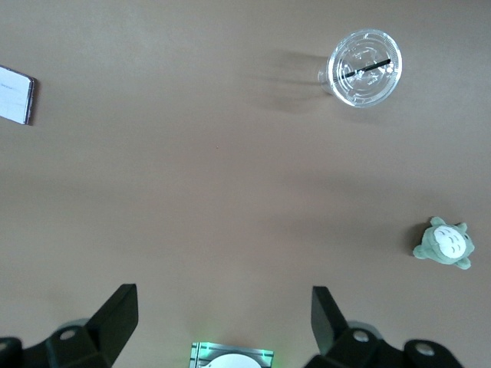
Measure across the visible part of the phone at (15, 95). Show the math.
True size ≈ 8.6 cm
Edge pixels: (13, 121), (17, 72)
Size in pixels = √((17 - 13)² + (121 - 72)²) = 49 px
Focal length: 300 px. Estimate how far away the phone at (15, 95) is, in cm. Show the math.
Depth = focal length · true size / size in pixels = 300 · 8.6 / 49 = 52.7 cm
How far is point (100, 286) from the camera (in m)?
0.66
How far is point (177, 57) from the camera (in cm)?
51.9
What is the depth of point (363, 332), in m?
0.10
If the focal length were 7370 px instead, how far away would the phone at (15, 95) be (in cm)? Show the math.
Depth = focal length · true size / size in pixels = 7370 · 8.6 / 49 = 1293.5 cm
